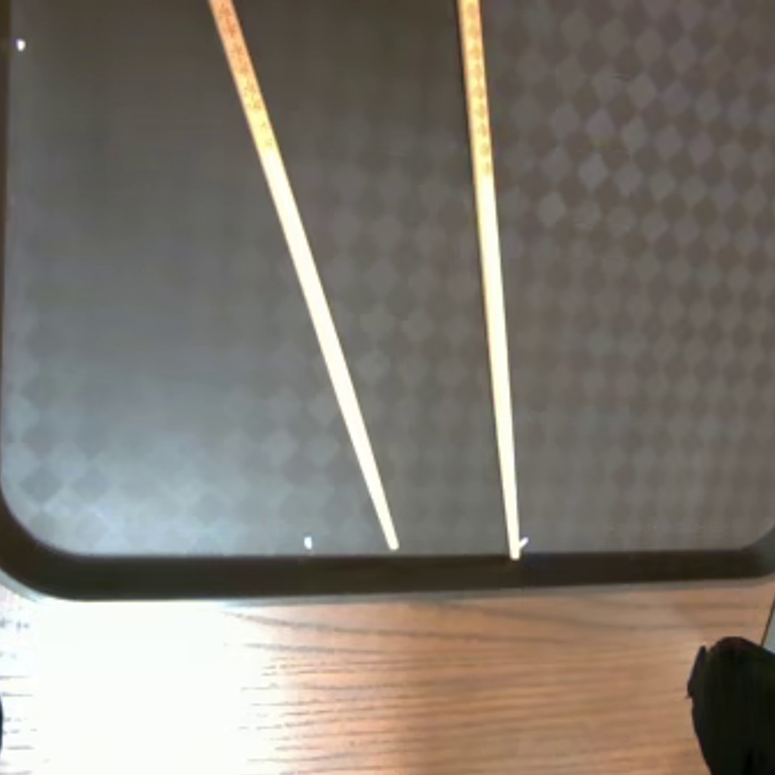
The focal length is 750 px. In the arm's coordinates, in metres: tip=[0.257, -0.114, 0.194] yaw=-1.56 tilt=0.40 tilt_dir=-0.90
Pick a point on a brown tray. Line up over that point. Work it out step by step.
Brown tray: at (711, 137)
Spot straight below the gripper: (167, 396)
Gap right in the image ≈ 0.239 m
Gap up in the image ≈ 0.105 m
Image right, in the arm's axes = (cos(yaw), sin(yaw)) = (cos(-1.56), sin(-1.56)) = (0.011, -1.000)
Image up, in the arm's axes = (-sin(yaw), cos(yaw)) = (1.000, 0.011)
Move = gap right × image right + gap up × image up = 0.239 × (0.011, -1.000) + 0.105 × (1.000, 0.011) = (0.108, -0.238) m
Target = tip + move = (0.257, -0.114) + (0.108, -0.238) = (0.365, -0.352) m
Distance to move = √(0.108² + (-0.238)²) = 0.261 m
Already lined up (within 0.02 m)? 0.261 ≥ 0.02, so no
